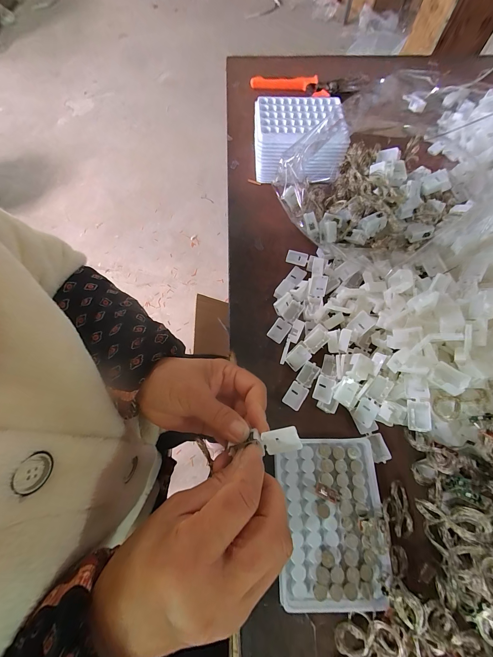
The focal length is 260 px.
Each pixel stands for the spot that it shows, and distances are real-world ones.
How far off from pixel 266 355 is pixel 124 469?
18.3cm

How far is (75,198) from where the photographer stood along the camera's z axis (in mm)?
1406

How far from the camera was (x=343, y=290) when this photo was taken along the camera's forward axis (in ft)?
0.961

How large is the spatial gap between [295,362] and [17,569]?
0.847ft

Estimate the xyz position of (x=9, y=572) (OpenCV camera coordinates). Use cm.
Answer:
(-12.6, 13.0, 13.7)

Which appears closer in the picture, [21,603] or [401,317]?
[21,603]

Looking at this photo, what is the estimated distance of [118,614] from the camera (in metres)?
0.134

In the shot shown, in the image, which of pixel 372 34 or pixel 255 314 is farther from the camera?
pixel 372 34

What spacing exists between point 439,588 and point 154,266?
1271mm

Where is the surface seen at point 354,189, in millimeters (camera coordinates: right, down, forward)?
(142, -182, 337)

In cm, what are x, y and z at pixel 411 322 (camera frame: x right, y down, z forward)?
(16.7, -0.6, 26.0)

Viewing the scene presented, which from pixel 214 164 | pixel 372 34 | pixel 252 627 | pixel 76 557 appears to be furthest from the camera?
pixel 372 34

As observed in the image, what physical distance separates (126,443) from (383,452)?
10.13 inches

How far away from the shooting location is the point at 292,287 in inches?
12.96

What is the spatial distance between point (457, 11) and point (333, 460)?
1.403m

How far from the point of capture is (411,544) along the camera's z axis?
23.7 centimetres

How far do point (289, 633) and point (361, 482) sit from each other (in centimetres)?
13.6

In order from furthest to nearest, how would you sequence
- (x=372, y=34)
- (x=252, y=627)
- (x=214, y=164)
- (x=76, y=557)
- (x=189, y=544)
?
(x=372, y=34) > (x=214, y=164) > (x=252, y=627) > (x=76, y=557) > (x=189, y=544)

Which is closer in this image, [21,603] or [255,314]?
[21,603]

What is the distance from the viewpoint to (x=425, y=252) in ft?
1.015

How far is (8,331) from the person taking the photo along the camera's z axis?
0.543 feet

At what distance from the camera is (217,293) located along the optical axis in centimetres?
118.5

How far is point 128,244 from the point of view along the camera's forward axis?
1.260 metres
